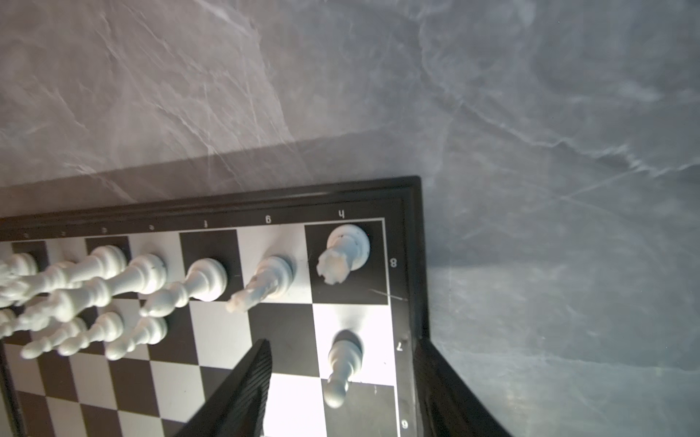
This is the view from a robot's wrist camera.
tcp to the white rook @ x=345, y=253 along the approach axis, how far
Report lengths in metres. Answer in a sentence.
Moving straight along its axis, the tool tip reaches the level of the white rook @ x=345, y=253 after 0.005 metres.
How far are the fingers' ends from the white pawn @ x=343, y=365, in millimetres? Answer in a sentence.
From the end effector fingertips to the white pawn @ x=343, y=365 it is 14 millimetres.
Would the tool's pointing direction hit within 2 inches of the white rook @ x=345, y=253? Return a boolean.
true
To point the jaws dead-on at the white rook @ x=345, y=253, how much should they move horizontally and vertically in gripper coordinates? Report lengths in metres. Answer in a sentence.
The alignment correction needed for the white rook @ x=345, y=253 in the end effector's frame is 0.002 metres right and 0.039 metres up.
